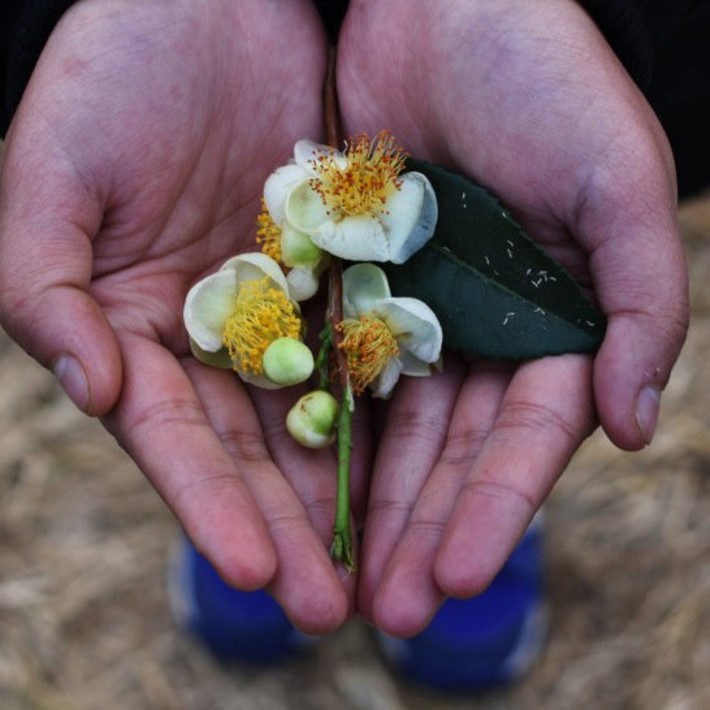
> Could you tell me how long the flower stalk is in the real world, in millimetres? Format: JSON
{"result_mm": 120}
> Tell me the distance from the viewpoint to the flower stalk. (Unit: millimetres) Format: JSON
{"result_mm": 460}
